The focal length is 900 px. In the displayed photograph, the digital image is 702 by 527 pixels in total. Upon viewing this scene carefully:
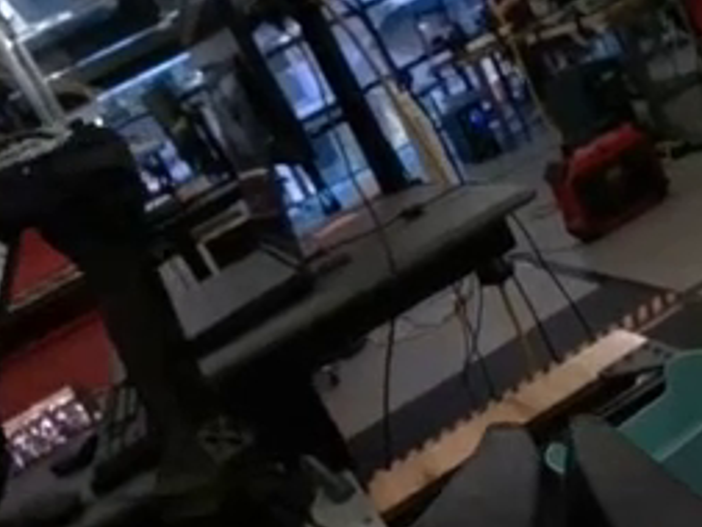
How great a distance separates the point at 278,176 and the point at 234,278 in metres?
0.217

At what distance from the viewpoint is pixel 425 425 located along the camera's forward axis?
3033mm

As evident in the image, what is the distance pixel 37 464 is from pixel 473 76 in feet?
13.056

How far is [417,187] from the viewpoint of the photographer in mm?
1396

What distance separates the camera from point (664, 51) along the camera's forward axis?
14.833 ft

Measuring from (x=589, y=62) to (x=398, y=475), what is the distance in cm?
407.9

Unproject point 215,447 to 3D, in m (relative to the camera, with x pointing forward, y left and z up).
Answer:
(0.661, 0.096, -0.134)

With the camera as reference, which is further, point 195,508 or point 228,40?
point 228,40

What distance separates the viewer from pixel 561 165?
3.974 m

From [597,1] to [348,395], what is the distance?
2405 millimetres

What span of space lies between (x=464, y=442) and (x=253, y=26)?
642 mm

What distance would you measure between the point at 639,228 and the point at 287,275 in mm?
3059

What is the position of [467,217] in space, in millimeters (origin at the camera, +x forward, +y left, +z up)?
(1094, -144, 55)

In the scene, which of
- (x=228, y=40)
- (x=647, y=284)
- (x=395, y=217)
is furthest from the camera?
(x=647, y=284)

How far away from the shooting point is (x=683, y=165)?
441.6 centimetres

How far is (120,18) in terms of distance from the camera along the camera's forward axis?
513.9cm

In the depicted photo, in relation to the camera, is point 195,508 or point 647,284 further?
point 647,284

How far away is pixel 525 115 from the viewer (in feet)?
16.204

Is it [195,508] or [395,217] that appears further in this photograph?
[395,217]

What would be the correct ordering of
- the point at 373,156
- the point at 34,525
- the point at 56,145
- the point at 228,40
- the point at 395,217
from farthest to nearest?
the point at 373,156 → the point at 395,217 → the point at 228,40 → the point at 34,525 → the point at 56,145

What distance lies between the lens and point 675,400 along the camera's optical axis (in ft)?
2.200

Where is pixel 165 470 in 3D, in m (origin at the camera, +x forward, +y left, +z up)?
(0.672, 0.134, -0.152)

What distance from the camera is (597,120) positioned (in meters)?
4.552
